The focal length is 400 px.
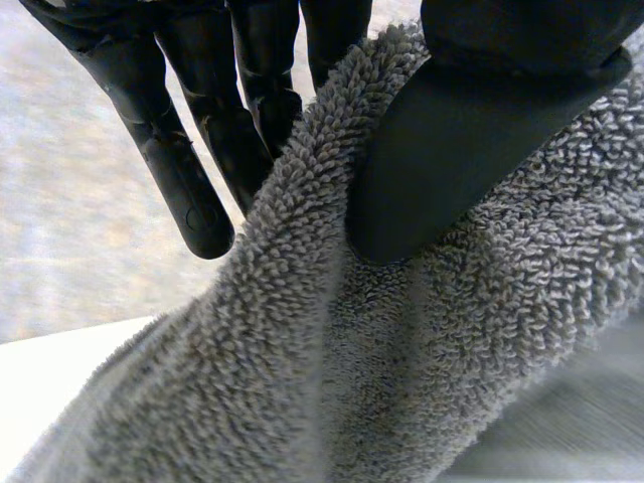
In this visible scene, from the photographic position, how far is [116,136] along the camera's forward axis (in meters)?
0.645

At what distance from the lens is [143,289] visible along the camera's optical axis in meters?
0.689

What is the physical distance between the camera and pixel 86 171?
0.640m

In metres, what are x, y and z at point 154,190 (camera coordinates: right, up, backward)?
(-0.288, 0.093, -0.672)

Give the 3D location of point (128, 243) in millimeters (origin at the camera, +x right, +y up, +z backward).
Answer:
(-333, 3, -672)

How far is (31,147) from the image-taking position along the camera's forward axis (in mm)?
615

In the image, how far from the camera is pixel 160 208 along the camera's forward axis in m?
0.678

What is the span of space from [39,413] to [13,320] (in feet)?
1.086

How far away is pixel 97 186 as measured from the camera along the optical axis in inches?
25.48

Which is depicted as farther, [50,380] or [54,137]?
[54,137]

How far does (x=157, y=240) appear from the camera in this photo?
26.96 inches

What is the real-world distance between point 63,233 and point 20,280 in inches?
3.95

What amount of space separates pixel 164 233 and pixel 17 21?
376mm

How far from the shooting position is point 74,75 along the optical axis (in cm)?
61.6

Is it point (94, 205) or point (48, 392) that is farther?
point (94, 205)

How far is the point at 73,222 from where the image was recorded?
645 mm

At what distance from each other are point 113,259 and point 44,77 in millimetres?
299

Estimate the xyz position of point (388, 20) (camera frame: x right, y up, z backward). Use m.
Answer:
(0.124, 0.422, -0.738)

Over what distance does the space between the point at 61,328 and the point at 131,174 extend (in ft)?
0.939

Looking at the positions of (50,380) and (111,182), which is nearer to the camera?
(50,380)

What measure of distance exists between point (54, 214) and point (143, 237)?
0.138 m
